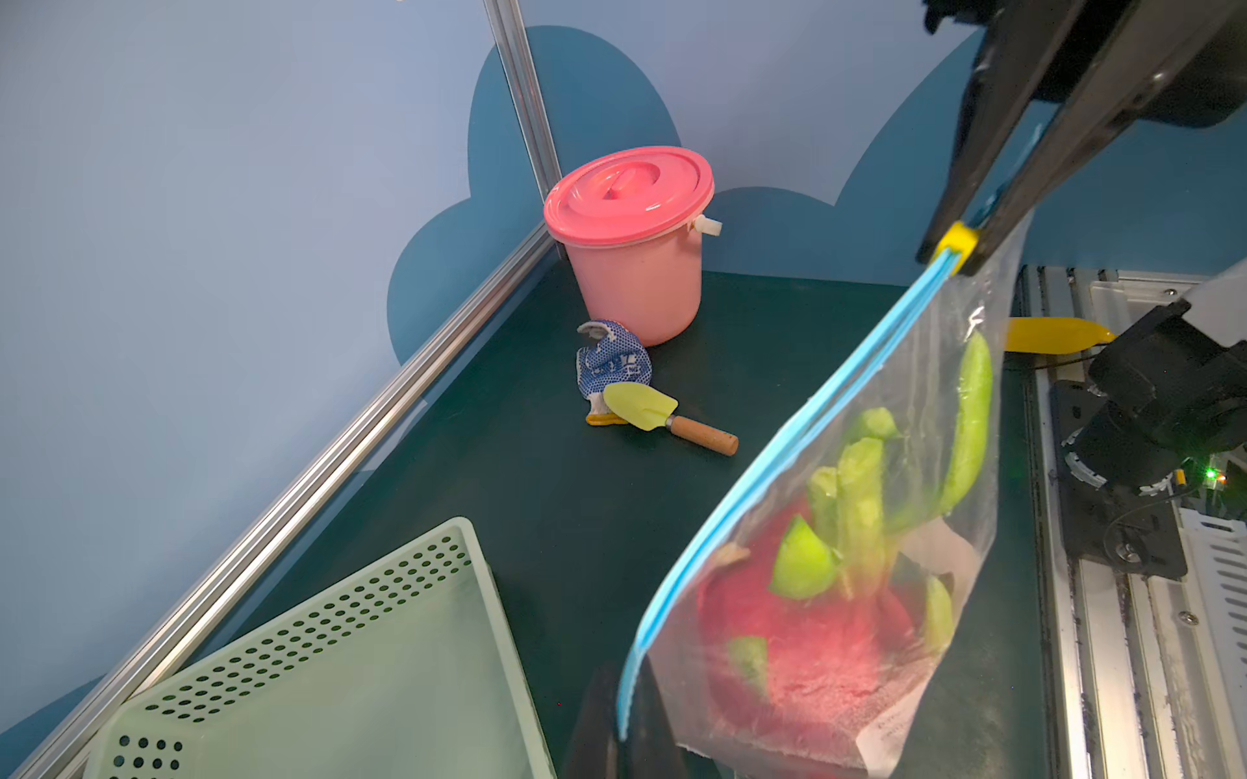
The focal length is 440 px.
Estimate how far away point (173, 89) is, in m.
0.363
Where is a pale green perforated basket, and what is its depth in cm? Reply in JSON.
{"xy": [378, 683], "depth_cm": 40.4}
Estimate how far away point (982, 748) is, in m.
0.308
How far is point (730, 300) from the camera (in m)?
0.664
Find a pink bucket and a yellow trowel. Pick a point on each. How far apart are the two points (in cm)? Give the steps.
Pink bucket: at (625, 206), depth ~ 50.3 cm
Yellow trowel: at (634, 401), depth ~ 53.6 cm
Gap across the image ~ 21.0 cm
Depth gap = 53.6 - 50.3 = 3.3 cm
Straight-line distance = sqrt(gap across the image**2 + depth gap**2) = sqrt(21.0**2 + 3.3**2) = 21.3 cm
